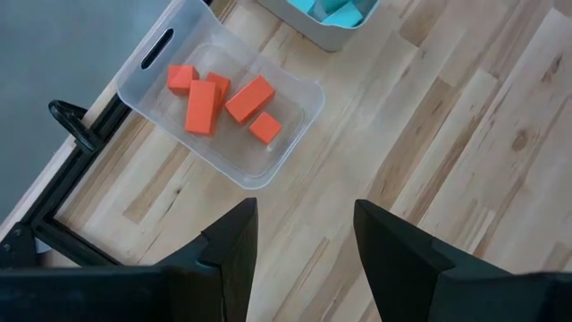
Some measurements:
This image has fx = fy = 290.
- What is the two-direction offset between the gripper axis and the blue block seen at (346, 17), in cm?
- Right 6.5 cm; up 10.7 cm
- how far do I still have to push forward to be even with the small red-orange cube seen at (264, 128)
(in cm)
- 25.6 cm
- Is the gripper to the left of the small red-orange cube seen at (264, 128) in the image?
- No
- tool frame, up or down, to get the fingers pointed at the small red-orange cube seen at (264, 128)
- Down
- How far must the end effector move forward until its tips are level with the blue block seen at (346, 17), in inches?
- 12.8 in
